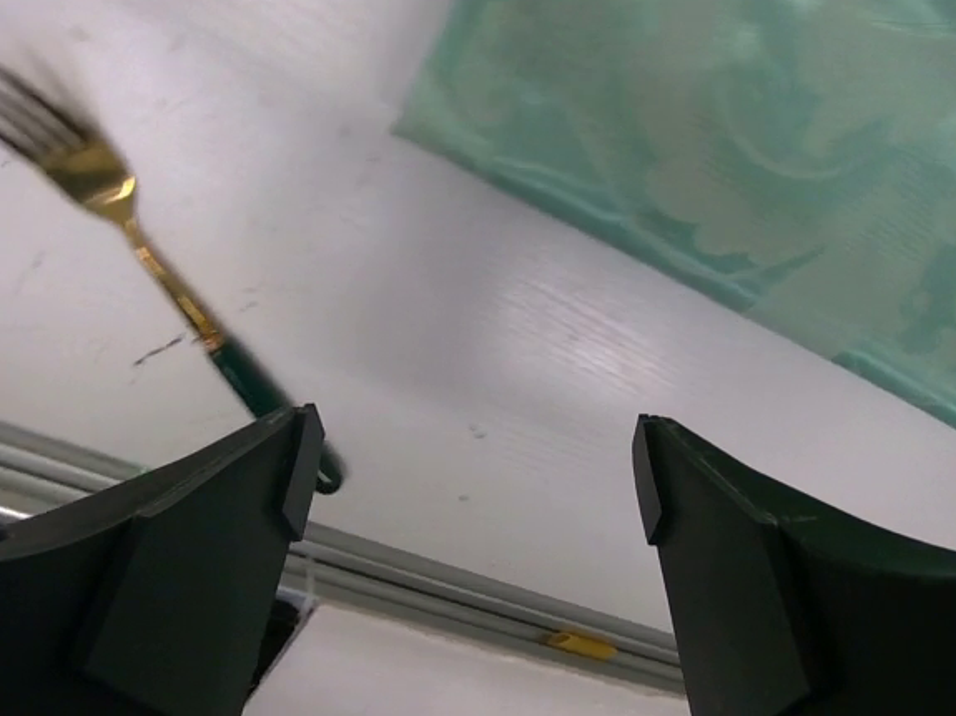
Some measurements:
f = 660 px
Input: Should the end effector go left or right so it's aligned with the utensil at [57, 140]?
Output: Left.
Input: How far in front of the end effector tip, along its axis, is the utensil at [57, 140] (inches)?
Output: 4in.
